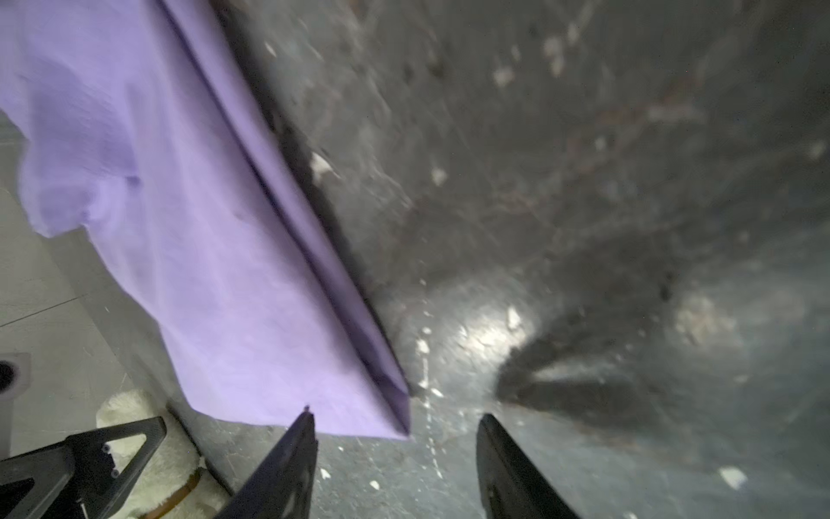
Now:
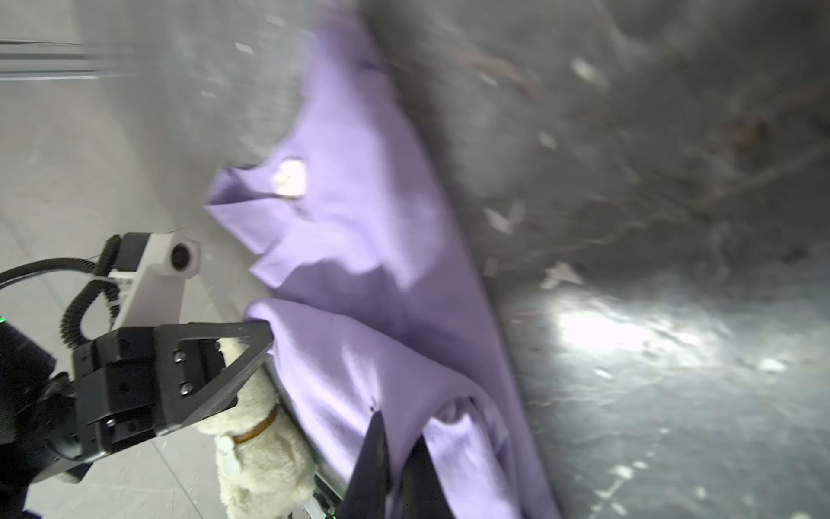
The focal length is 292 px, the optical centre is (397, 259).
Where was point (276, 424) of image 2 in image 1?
[196, 490]
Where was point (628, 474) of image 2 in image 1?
[426, 347]
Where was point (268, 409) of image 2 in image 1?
[184, 473]
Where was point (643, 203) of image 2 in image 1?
[329, 78]
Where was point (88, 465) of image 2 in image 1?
out of view
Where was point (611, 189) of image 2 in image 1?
[311, 75]
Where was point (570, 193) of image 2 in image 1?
[294, 91]
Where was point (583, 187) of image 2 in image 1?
[298, 82]
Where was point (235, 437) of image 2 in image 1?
[141, 516]
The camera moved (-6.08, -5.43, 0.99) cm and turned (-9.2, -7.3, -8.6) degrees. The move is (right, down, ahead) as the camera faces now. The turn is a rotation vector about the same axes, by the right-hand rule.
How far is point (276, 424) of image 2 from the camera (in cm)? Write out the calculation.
Match in image 1: (196, 490)
Lens distortion: small, but non-square pixels can throw off triangulation
Estimated depth ~ 43.3 cm
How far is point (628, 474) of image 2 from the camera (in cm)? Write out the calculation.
Match in image 1: (426, 347)
Lens distortion: small, but non-square pixels can throw off triangulation
Estimated depth ~ 10.2 cm
